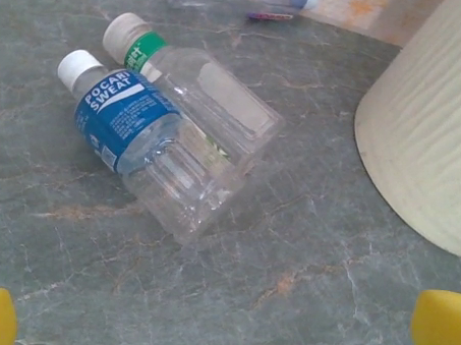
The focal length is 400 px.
> Sideways distance, fingertips to the blue-labelled bottle at column 164, row 159?
3.1 cm left
> Are you pointing at the green label at column 150, row 42 closely enough that the miss is under 2.2 cm? Write 1 for yes and 0 for no.
0
> How far in front of the tool tip does the blue-labelled bottle at column 164, row 159 sit along the tool axis, ignoring sideways offset?
16.1 cm
> What's the remaining forward stroke to the green label at column 150, row 42?
25.9 cm
